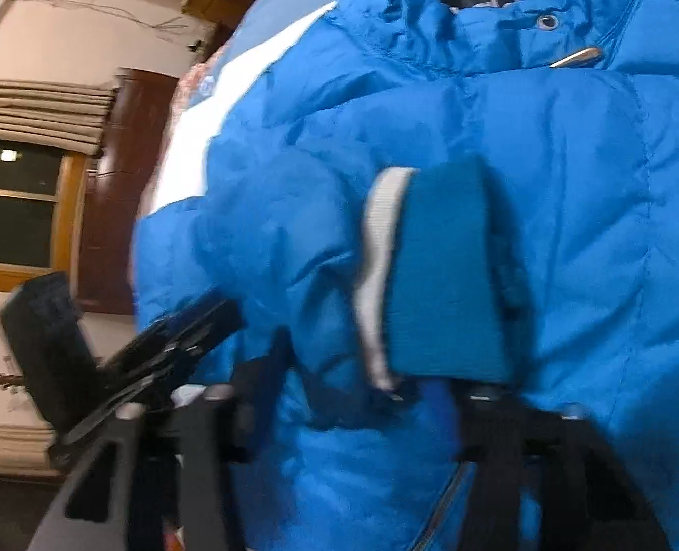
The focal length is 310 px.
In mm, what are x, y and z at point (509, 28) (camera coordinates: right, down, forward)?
(72, -106, 87)

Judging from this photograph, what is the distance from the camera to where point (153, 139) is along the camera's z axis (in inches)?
74.50

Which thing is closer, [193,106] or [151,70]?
[193,106]

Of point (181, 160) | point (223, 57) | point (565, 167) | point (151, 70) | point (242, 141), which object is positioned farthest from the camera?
point (151, 70)

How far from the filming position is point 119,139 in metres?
1.727

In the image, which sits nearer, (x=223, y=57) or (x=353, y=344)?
(x=353, y=344)

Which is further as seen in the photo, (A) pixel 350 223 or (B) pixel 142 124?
(B) pixel 142 124

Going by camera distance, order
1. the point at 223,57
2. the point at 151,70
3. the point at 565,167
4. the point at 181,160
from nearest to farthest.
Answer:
the point at 565,167 → the point at 223,57 → the point at 181,160 → the point at 151,70

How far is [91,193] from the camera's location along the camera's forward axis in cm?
169.7

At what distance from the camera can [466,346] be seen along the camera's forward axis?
0.087 m

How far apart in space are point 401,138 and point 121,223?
8.074 ft

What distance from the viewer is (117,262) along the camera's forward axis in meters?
1.936

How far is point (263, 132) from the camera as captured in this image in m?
0.179

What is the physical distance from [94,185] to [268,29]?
7.525ft

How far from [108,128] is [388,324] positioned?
2558 mm

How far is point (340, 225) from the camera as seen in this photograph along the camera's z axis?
9.8 cm

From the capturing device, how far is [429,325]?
9.4cm

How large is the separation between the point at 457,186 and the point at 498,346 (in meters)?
0.052

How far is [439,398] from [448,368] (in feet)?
0.035

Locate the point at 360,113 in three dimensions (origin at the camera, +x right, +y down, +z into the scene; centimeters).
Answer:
(0.9, -7.2, 12.5)

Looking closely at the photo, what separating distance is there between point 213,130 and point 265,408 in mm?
344

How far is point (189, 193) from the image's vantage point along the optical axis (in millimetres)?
389

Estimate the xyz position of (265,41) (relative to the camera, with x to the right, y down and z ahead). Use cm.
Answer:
(-7.9, -23.6, 24.6)
